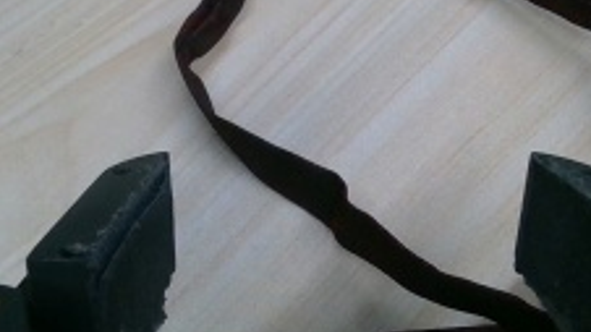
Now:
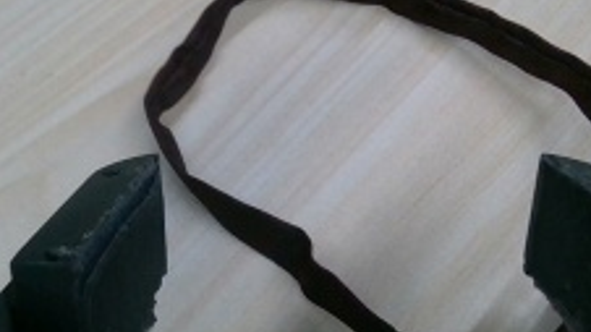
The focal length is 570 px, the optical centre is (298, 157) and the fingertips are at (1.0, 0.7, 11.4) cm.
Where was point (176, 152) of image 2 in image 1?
[207, 99]
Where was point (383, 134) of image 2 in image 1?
[420, 85]
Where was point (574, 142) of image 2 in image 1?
out of view
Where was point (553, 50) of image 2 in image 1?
out of view
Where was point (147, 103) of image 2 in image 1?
[178, 50]
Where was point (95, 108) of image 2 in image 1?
[125, 56]
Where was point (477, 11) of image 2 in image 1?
out of view
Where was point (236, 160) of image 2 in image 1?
[267, 109]
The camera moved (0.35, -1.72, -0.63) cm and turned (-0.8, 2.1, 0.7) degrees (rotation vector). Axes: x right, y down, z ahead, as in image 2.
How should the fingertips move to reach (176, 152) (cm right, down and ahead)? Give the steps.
Same point in image 1: (207, 99)
Lens distortion: small
With the camera's turn undone = (207, 99) rotated by (0.8, -2.1, -0.7) degrees = (185, 92)
Disparity in y = 92 - 152 = -60 px
Pixels from centre = 92 - 157 = -65 px
Depth = (focal length * move down - pixels from centre * move ahead) / disparity = (570 * (-1.72) - (-65) * (-0.63)) / (-60) = (-980.4 - 40.95) / (-60) = -1021.35 / (-60) = 17.0 cm
Right of the camera = (x - centre x) * depth / focal length = (176 - 298) * 17.0 / 570 = -3.6 cm
Down from the camera = (y - centre y) * depth / focal length = (152 - 157) * 17.0 / 570 = -0.1 cm
From the fingertips = (right, down, depth) - fingertips = (-3.6, -0.1, 17.0) - (1.0, 0.7, 11.4) = (-4.6, -0.8, 5.6) cm
Between the fingers? no
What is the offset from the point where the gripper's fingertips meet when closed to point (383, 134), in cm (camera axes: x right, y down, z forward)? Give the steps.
Same point in image 1: (420, 85)
Lens distortion: small
With the camera's turn undone = (420, 85) rotated by (0.8, -2.1, -0.7) degrees = (398, 76)
Disparity in y = 76 - 134 = -58 px
Pixels from centre = 76 - 157 = -81 px
Depth = (focal length * move down - pixels from centre * move ahead) / disparity = (570 * (-1.72) - (-81) * (-0.63)) / (-58) = (-980.4 - 51.03) / (-58) = -1031.43 / (-58) = 17.8 cm
Right of the camera = (x - centre x) * depth / focal length = (383 - 298) * 17.8 / 570 = 2.7 cm
Down from the camera = (y - centre y) * depth / focal length = (134 - 157) * 17.8 / 570 = -0.7 cm
From the fingertips = (right, down, depth) - fingertips = (2.7, -0.7, 17.8) - (1.0, 0.7, 11.4) = (1.7, -1.4, 6.4) cm
Between the fingers? no
